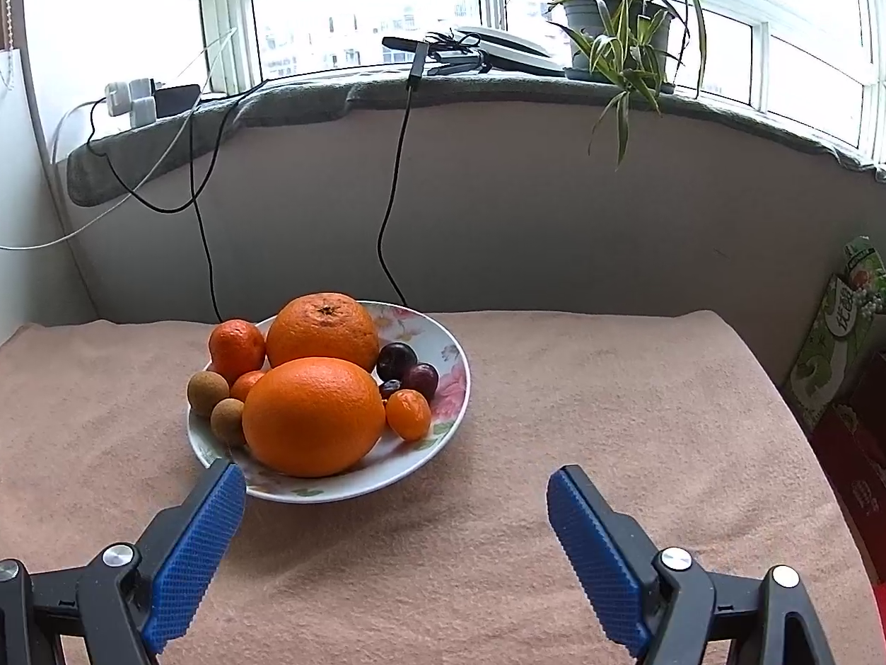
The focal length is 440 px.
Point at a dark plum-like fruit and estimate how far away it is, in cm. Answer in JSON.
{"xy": [396, 359], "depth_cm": 27.2}
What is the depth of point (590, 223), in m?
0.437
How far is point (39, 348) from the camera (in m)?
0.384
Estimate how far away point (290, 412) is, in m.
0.203
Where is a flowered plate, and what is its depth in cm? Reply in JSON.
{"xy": [392, 460], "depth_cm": 22.2}
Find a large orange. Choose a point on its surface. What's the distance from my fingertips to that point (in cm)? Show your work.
Where the fingertips would meet: at (396, 471), depth ≈ 12.9 cm
Large orange: at (313, 416), depth ≈ 20.2 cm
Forward = object depth − fingertip depth = 20.2 − 12.9 = 7.3 cm
Right of the fingertips ≈ -3.8 cm
Down from the fingertips ≈ -0.6 cm
Distance = √(forward² + right² + down²) = √(7.3² + (-3.8)² + (-0.6)²) = 8.3 cm
